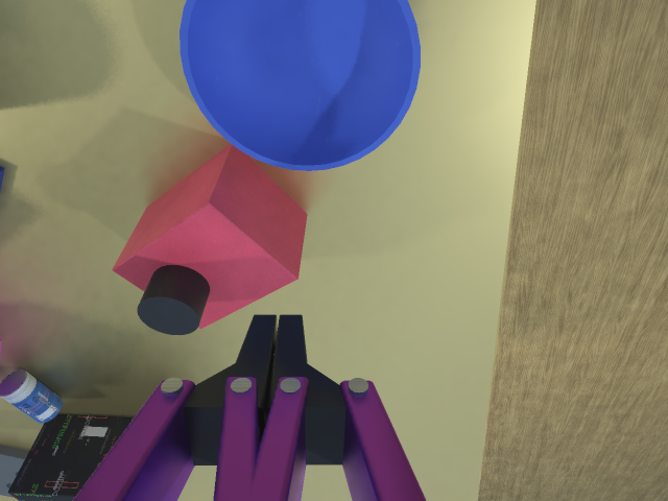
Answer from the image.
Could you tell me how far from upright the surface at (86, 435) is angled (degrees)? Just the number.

0

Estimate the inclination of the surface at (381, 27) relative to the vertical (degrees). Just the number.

50

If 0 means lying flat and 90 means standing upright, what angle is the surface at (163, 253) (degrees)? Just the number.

0

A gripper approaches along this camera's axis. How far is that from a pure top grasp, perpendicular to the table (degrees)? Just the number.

44

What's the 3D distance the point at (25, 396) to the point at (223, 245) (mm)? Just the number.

307

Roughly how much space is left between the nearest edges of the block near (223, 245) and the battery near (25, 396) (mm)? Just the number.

236

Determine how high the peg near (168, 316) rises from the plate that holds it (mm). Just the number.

21

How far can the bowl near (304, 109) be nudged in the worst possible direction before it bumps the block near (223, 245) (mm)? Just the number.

15

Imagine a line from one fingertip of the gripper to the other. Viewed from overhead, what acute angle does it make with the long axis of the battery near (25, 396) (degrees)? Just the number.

74

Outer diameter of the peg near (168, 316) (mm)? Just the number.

30

